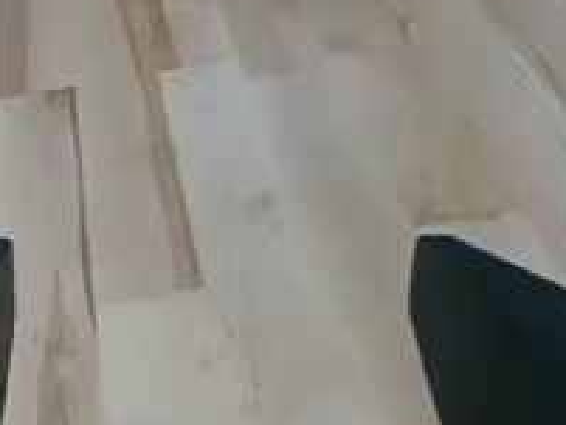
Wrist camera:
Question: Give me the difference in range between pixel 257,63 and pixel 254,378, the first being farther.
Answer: 5.7 in

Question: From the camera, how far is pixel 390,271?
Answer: 14.3 in

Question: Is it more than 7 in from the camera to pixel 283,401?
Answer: yes

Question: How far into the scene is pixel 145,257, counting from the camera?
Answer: 14.7 in

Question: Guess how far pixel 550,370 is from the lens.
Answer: 3.3 in

